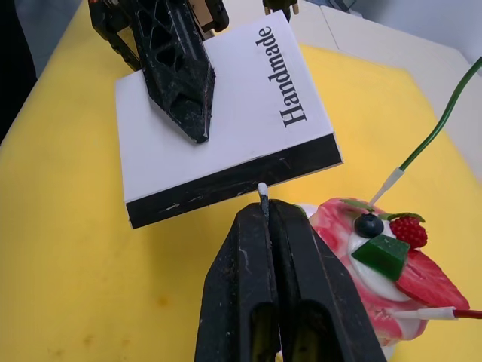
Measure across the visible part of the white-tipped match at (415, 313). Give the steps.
Actual size ≈ 2.7 cm
Endpoints: (392, 313), (453, 313)
Size in pixels = 453 - 392 = 61 px
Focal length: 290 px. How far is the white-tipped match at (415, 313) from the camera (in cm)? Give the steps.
Depth = focal length × actual size / size in pixels = 290 × 2.7 / 61 = 12.8 cm
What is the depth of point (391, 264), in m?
0.147
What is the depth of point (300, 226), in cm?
7.5
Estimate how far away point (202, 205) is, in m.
0.111
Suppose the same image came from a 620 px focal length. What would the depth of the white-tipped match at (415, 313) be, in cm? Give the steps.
Depth = focal length × actual size / size in pixels = 620 × 2.7 / 61 = 27.4 cm
